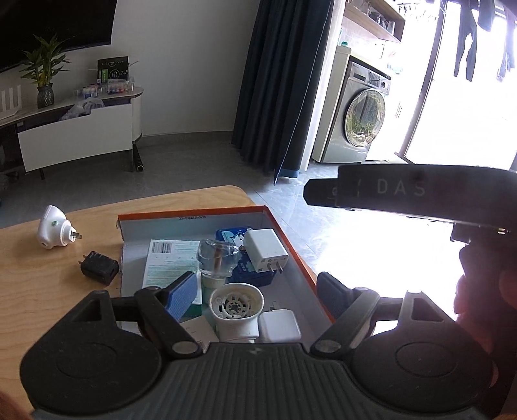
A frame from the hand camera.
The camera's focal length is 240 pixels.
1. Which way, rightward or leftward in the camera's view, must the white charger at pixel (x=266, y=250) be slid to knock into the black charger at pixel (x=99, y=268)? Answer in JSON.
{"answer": "leftward"}
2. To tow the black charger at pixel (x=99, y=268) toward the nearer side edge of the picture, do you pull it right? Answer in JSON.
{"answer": "no"}
